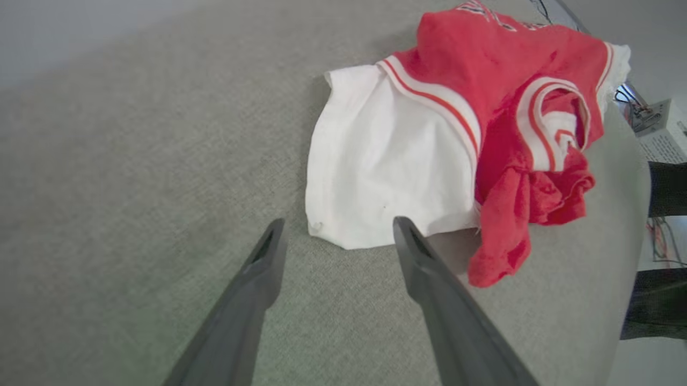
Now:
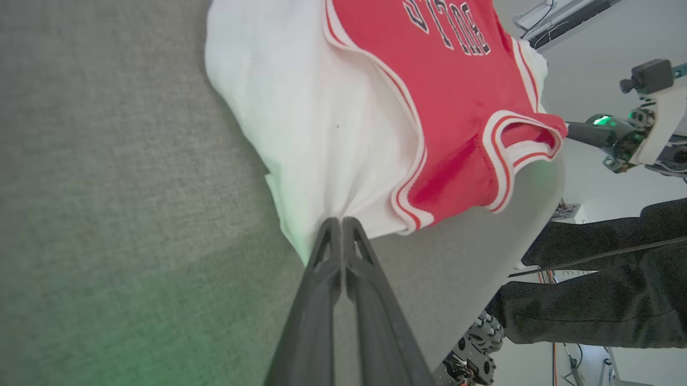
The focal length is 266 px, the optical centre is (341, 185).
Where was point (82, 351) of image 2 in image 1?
out of view
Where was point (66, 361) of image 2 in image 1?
out of view
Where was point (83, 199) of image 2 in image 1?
out of view
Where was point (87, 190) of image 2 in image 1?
out of view
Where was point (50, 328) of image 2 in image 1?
out of view
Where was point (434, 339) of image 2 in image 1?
out of view
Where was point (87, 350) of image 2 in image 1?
out of view
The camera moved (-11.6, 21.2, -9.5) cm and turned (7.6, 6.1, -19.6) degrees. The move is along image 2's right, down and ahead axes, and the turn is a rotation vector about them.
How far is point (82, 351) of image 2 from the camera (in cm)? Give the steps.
Same point in image 1: out of view, so can't triangulate
Estimated depth: about 8.3 cm
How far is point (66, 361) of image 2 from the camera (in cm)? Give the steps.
Same point in image 1: out of view, so can't triangulate
Estimated depth: about 8.1 cm
